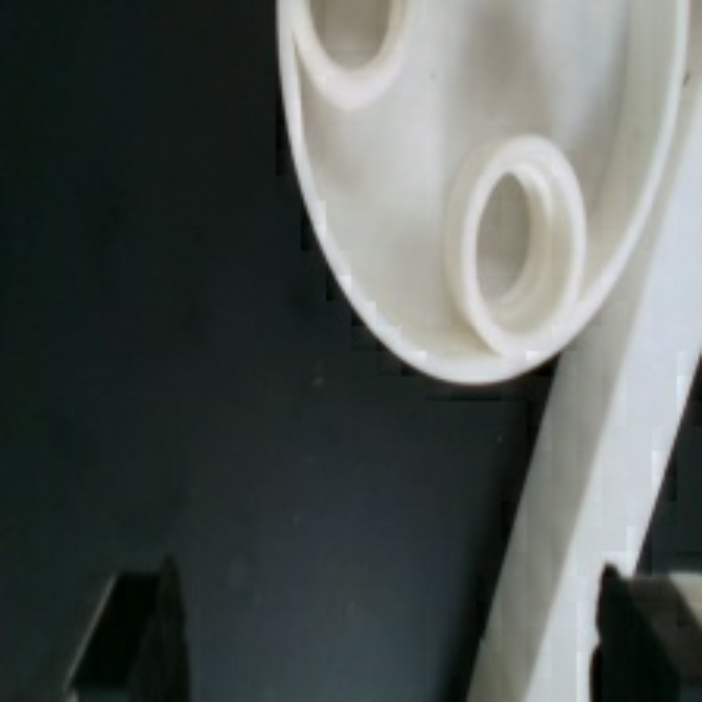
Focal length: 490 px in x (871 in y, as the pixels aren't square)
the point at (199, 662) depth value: 17 centimeters
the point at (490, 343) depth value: 13 centimeters
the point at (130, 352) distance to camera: 15 centimeters
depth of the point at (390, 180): 14 centimeters
